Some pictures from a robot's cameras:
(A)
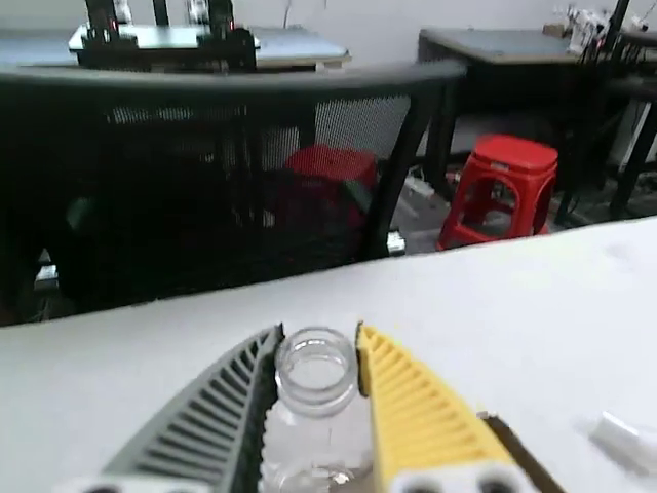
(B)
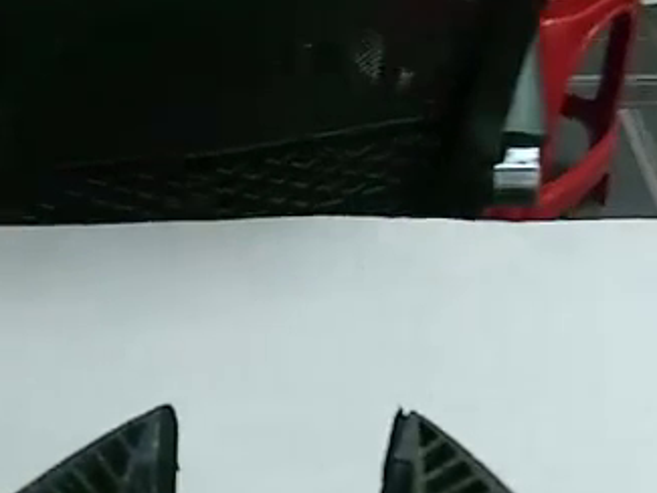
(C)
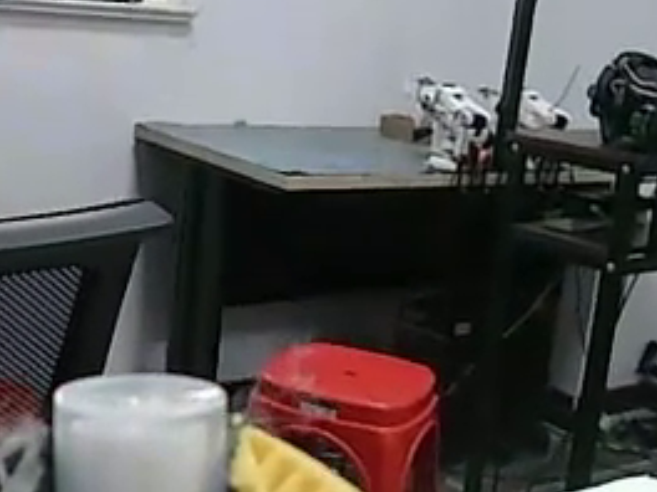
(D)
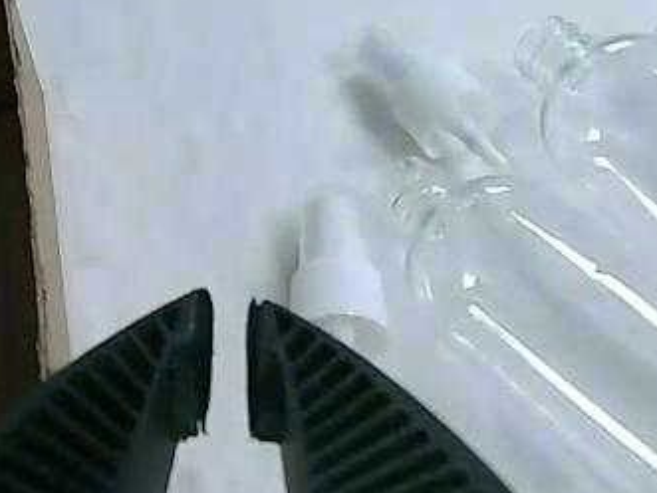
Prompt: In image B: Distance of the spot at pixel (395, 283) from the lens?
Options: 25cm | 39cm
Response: 39cm

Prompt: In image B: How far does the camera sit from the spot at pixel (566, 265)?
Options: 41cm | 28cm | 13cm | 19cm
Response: 41cm

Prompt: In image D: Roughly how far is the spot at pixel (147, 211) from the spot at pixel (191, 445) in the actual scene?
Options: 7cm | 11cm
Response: 7cm

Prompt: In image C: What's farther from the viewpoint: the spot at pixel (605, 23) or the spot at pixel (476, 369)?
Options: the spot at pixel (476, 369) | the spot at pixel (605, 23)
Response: the spot at pixel (605, 23)

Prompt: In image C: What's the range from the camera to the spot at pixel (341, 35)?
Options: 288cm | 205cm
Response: 288cm

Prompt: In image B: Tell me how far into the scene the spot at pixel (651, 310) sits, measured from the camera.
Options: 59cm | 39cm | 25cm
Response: 39cm

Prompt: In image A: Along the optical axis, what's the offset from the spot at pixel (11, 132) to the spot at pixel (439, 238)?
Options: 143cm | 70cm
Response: 143cm

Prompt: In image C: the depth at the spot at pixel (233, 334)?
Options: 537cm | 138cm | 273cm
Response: 273cm

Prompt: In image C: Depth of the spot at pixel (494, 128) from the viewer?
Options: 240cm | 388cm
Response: 240cm

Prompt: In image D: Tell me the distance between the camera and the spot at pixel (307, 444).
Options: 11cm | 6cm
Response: 11cm

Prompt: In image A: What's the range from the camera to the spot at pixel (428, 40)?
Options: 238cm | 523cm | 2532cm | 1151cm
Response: 238cm

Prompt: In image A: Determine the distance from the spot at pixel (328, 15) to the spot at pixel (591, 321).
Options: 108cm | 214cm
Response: 214cm

